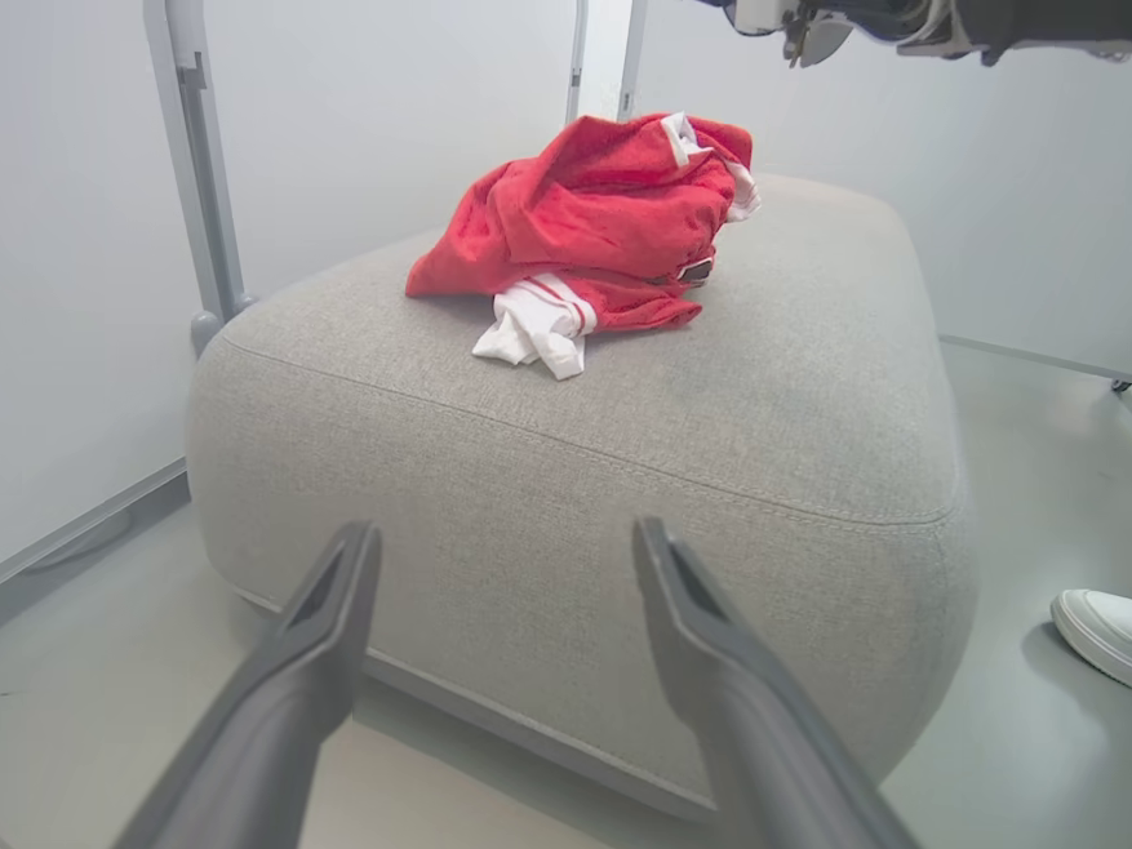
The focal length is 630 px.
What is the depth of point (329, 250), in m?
0.85
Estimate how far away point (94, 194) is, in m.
0.55
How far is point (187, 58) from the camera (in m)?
0.59
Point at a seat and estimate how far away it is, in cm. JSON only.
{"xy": [658, 440], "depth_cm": 32.9}
